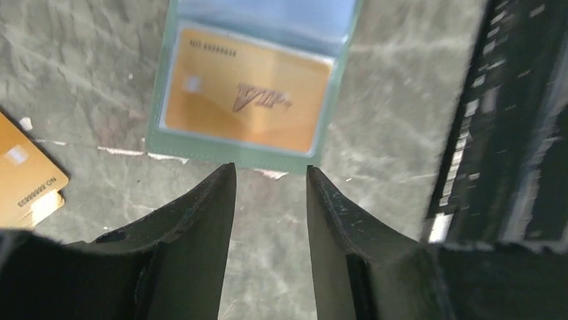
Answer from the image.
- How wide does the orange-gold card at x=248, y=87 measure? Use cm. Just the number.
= 5.9
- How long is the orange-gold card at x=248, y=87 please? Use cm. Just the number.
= 8.8
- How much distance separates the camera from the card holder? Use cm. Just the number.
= 19.2
